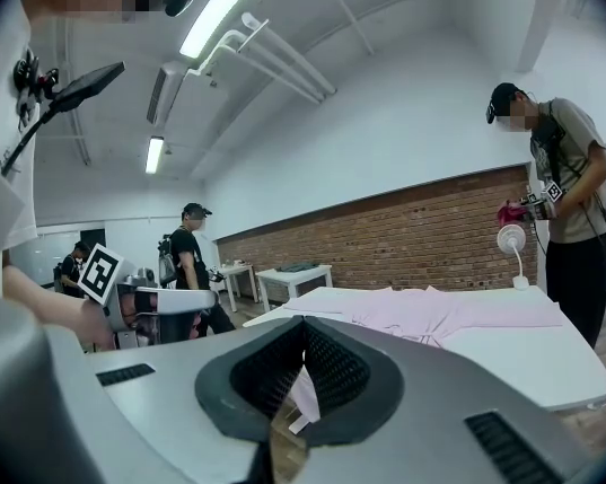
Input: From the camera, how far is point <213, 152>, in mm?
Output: 2992 mm.
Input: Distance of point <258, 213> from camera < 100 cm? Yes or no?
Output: No.
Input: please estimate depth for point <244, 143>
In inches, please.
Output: 110.1 in.
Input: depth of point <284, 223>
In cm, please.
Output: 256.9 cm.
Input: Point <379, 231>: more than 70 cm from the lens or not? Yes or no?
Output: Yes.
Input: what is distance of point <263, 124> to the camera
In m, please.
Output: 2.426 m.
